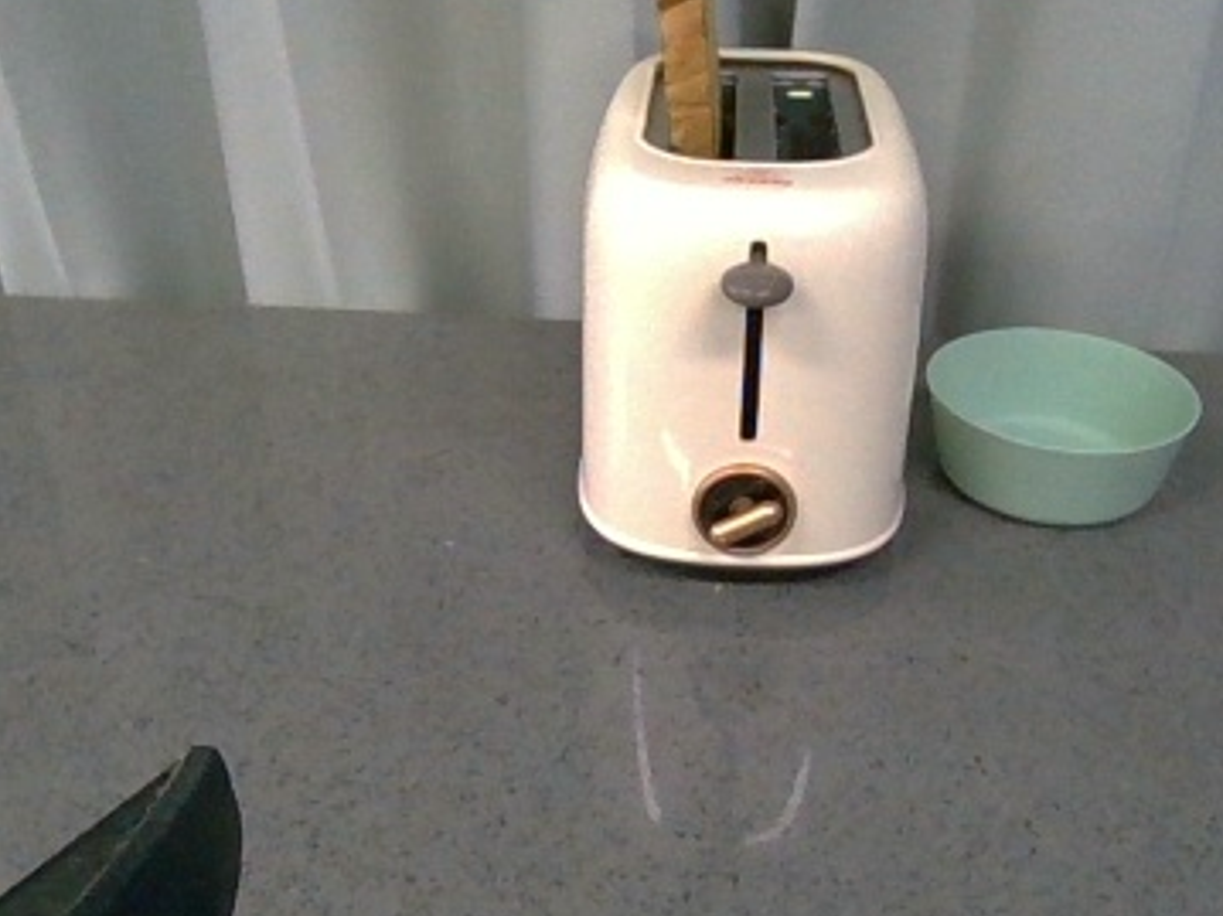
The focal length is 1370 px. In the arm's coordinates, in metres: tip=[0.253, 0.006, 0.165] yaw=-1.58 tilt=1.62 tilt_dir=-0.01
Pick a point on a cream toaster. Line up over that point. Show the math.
Cream toaster: at (751, 311)
Where the gripper would land: below the image
Error right in the image ≈ 0.031 m
Error up in the image ≈ 0.375 m
Image right, in the arm's axes = (cos(yaw), sin(yaw)) = (cos(-1.58), sin(-1.58)) = (-0.009, -1.000)
Image up, in the arm's axes = (-sin(yaw), cos(yaw)) = (1.000, -0.009)
Move = error right × image right + error up × image up = 0.031 × (-0.009, -1.000) + 0.375 × (1.000, -0.009) = (0.375, -0.034) m
New position = tip + move = (0.253, 0.006) + (0.375, -0.034) = (0.628, -0.028) m
Distance to move = √(0.375² + (-0.034)²) = 0.377 m
Already lined up (within 0.02 m)? 0.377 ≥ 0.02, so no
